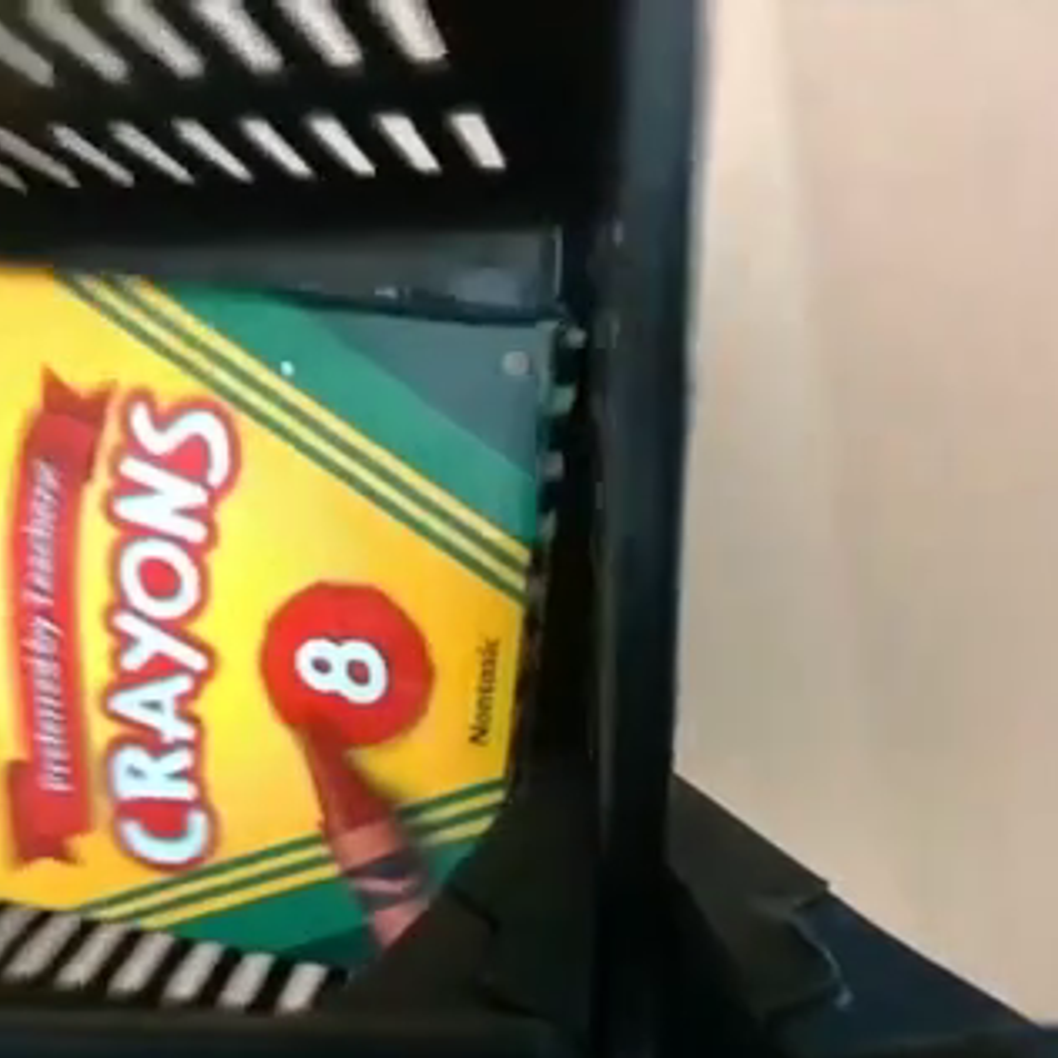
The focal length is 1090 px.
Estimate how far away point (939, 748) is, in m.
0.151
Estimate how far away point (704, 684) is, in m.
0.150
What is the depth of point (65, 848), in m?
0.130
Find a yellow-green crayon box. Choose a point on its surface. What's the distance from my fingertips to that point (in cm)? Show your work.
Where the fingertips would meet: pixel (592, 803), depth ≈ 11.0 cm
Yellow-green crayon box: pixel (115, 530), depth ≈ 12.2 cm
Forward = object depth − fingertip depth = 12.2 − 11.0 = 1.2 cm
Right of the fingertips ≈ -5.3 cm
Down from the fingertips ≈ -2.8 cm
Total distance = √(forward² + right² + down²) = √(1.2² + (-5.3)² + (-2.8)²) = 6.1 cm
